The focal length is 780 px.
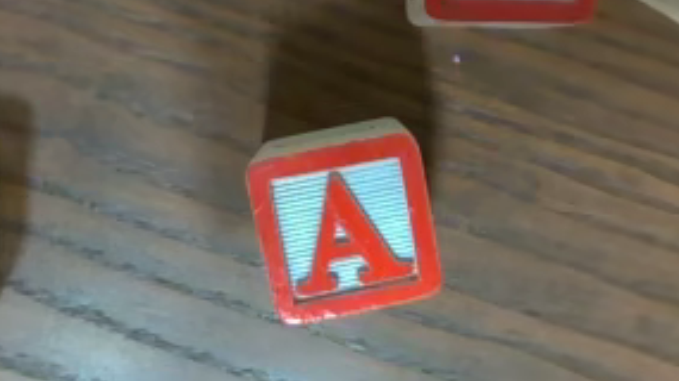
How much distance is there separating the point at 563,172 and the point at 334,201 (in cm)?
5.8

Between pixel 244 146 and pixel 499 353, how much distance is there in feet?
0.236

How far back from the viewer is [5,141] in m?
0.161

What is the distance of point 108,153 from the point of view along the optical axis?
0.531ft

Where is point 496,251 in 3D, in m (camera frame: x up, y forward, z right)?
(-0.013, 0.166, 0.034)

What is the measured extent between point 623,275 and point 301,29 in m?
0.088

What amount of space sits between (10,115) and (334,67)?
0.064m

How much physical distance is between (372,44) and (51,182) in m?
0.070

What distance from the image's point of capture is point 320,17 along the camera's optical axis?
158 mm

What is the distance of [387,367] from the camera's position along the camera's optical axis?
0.171 meters

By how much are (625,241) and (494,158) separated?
3.6cm

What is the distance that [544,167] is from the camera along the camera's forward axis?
163mm

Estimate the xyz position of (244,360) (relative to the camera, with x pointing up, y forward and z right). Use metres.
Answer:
(-0.037, 0.170, -0.020)

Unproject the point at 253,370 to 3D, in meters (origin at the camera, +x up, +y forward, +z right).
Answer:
(-0.039, 0.170, -0.018)

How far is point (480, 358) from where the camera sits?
17.1 centimetres

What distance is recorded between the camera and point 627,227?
0.545 feet

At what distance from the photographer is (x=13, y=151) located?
162 mm

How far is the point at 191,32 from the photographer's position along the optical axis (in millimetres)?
158
